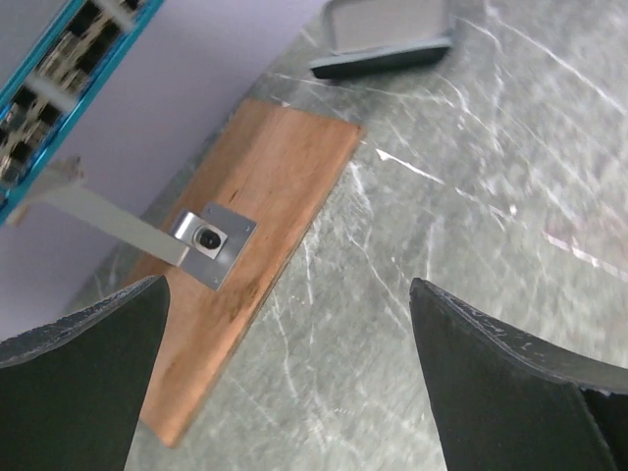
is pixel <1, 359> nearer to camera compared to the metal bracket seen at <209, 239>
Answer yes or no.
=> yes
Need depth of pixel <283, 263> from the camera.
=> 50.5 cm
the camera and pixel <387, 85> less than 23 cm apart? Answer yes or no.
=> no
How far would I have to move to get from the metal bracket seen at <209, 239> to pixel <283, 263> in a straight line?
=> 9.3 cm
